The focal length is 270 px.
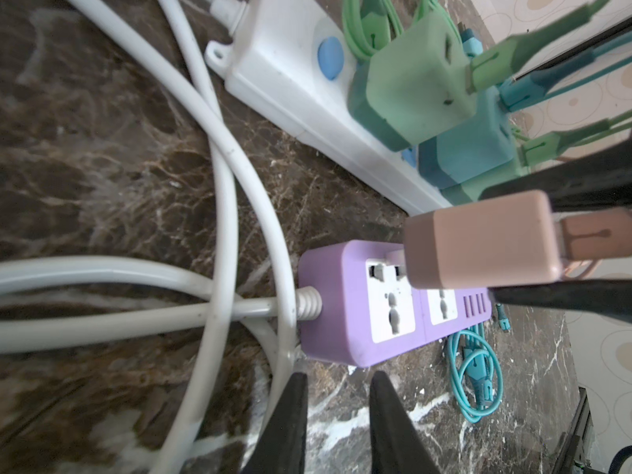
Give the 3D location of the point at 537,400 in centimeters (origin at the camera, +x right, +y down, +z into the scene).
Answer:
(29.2, 20.1, 32.5)

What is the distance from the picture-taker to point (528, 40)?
0.09m

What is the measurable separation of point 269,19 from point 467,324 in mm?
189

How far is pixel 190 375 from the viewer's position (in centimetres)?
9.5

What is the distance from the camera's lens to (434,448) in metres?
0.17

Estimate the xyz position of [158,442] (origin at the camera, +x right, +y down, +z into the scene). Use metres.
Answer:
(-0.048, 0.060, 0.086)

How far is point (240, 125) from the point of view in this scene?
0.12 meters

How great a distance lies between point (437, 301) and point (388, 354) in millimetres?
52

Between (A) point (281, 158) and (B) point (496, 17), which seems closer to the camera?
(A) point (281, 158)

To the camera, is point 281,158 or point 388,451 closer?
point 388,451

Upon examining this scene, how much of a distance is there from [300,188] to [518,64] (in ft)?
0.34

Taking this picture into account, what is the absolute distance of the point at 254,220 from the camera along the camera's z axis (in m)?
0.12

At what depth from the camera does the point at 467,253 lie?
0.08 metres

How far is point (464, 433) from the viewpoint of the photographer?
20.1 cm

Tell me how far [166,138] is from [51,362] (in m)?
0.07

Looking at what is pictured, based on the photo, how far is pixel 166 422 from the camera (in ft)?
0.29

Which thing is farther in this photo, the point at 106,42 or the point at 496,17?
the point at 496,17

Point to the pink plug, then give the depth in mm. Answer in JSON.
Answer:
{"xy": [483, 246], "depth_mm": 78}

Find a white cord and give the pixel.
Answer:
(224, 205)
